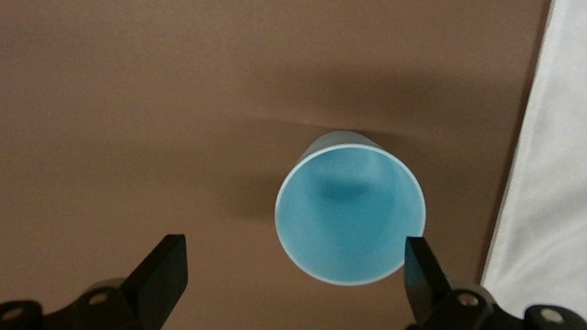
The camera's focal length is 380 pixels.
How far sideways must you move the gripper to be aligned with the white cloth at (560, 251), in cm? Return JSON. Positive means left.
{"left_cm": -19.0}

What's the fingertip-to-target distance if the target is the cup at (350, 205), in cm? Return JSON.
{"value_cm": 10.7}

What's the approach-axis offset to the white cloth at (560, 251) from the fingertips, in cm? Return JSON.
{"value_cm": 11.5}

